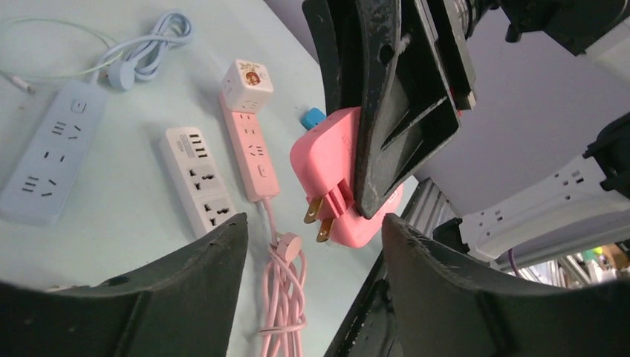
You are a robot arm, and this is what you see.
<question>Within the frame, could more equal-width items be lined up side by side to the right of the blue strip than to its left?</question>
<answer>yes</answer>
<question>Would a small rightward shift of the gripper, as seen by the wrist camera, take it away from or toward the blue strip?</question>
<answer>away from</answer>
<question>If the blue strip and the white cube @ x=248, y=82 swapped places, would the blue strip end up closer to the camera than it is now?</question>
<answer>no</answer>
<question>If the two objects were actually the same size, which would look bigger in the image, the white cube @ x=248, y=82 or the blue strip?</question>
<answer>the blue strip</answer>
